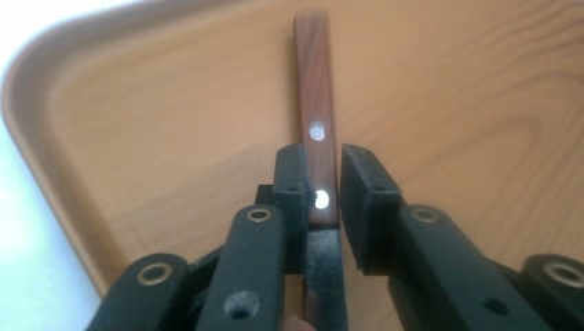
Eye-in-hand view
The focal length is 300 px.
Which has the larger depth value, point column 471, row 204 or point column 47, row 123? Answer: Probably point column 471, row 204.
depth of point column 42, row 185
Use cm. Answer: It's about 9.9cm away.
How far into the scene is point column 258, row 17, counting from the camera? Use cm. Answer: It's about 15.2cm away.
The handle seen at column 313, row 83 vs point column 262, row 218, which is nearer the lens? Answer: Point column 262, row 218 sits closer.
